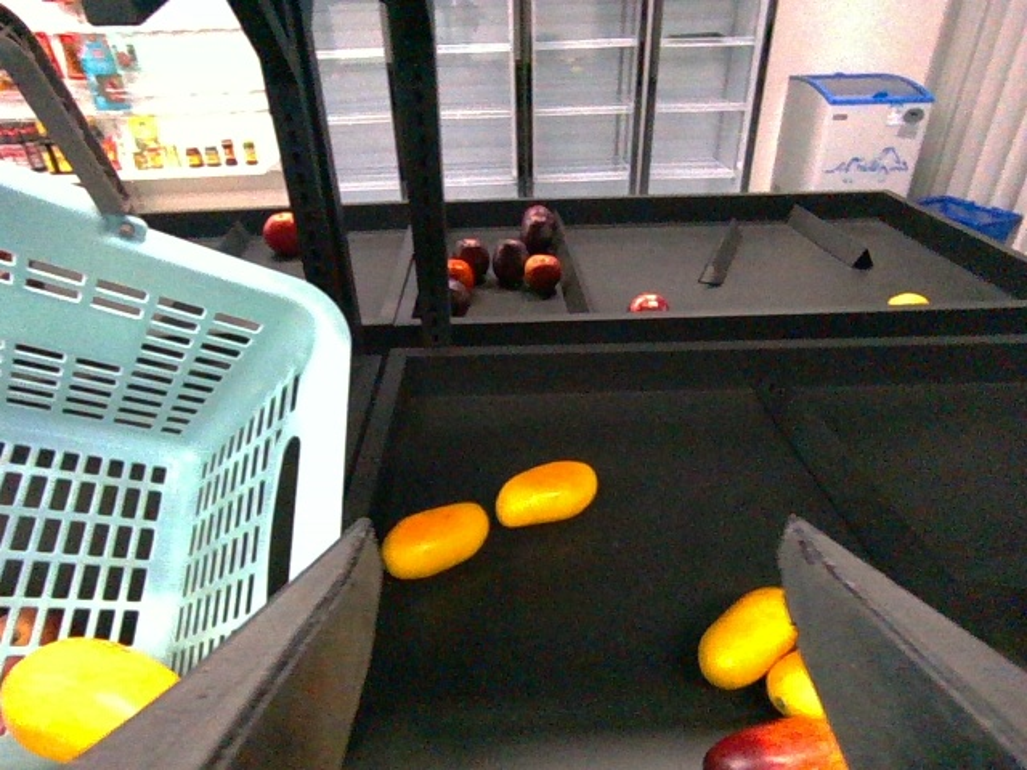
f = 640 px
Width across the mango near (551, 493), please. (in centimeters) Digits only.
6.3

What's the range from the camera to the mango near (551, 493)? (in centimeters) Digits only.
68.1

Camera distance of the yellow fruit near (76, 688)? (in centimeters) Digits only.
32.6

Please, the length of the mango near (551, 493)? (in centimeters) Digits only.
11.6

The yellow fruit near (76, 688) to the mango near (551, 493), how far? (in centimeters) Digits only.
44.5

